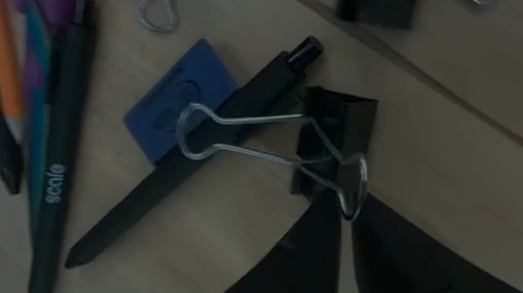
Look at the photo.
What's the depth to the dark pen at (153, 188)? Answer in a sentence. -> The dark pen at (153, 188) sits about 0.153 metres away.
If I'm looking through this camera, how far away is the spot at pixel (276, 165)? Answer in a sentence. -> It's roughly 0.136 metres from the lens.
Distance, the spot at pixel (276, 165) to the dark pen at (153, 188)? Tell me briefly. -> About 0.047 metres, straight-line.
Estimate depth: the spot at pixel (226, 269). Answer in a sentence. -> It's roughly 0.154 metres from the lens.
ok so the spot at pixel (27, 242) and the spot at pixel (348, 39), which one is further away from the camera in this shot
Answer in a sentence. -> The spot at pixel (27, 242) is deeper.
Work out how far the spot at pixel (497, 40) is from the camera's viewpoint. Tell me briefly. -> Somewhere near 0.097 metres.
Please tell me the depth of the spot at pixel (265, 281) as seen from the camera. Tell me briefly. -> 0.063 metres from the camera.
